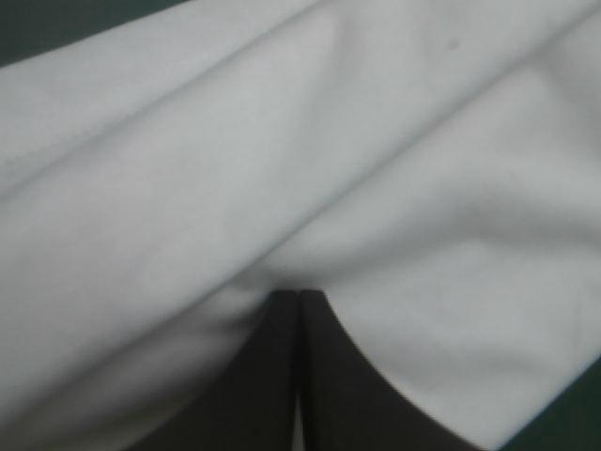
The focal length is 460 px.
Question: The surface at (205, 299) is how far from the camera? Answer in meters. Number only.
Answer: 0.110

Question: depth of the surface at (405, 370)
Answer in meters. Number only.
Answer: 0.128

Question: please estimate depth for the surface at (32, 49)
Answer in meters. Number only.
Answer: 0.107

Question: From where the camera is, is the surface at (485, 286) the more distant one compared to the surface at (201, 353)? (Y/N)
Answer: Y.

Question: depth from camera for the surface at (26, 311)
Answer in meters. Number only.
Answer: 0.097

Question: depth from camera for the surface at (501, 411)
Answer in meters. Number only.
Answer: 0.136

